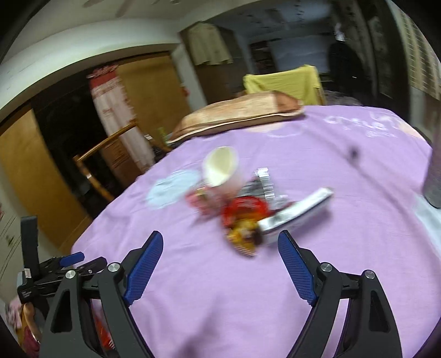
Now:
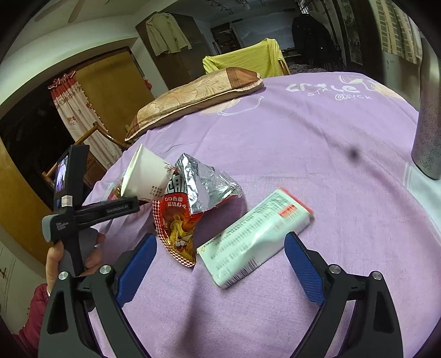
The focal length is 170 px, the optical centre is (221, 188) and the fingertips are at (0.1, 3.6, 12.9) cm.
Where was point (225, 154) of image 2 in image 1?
[278, 171]
